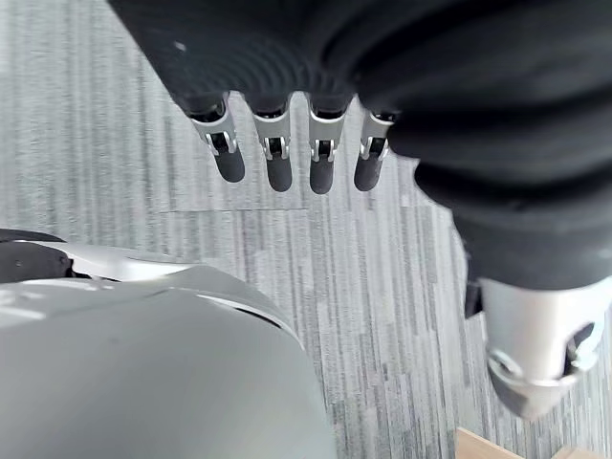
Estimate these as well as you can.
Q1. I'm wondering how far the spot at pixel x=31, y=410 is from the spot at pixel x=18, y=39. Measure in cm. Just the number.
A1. 65.1

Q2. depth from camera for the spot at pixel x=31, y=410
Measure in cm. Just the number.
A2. 6.7

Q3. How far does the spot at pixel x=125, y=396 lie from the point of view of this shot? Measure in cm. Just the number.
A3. 8.0

